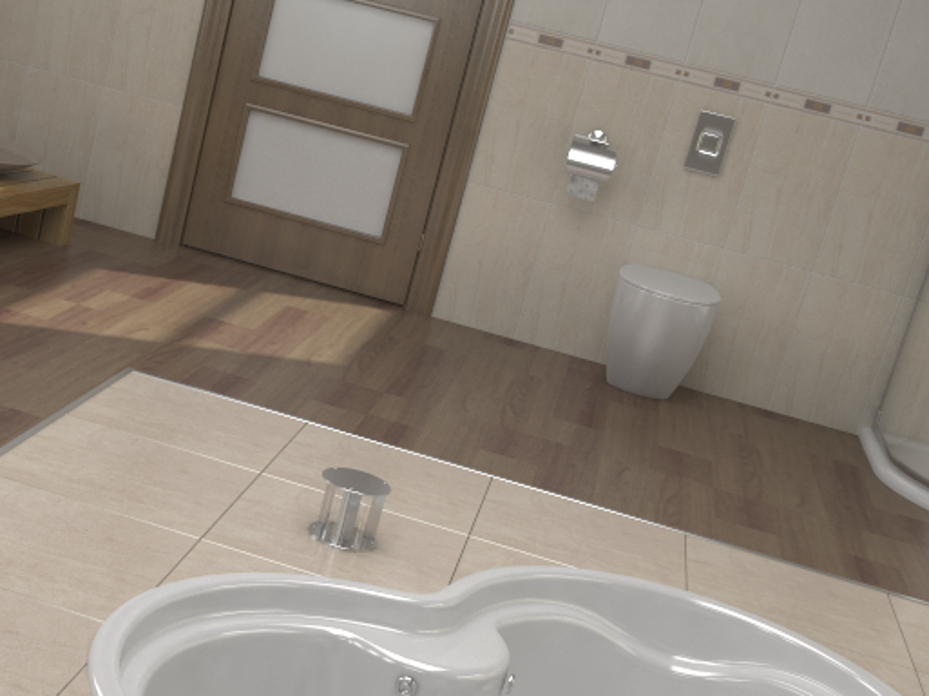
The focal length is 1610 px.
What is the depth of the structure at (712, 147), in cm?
543.5
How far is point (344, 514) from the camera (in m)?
3.365
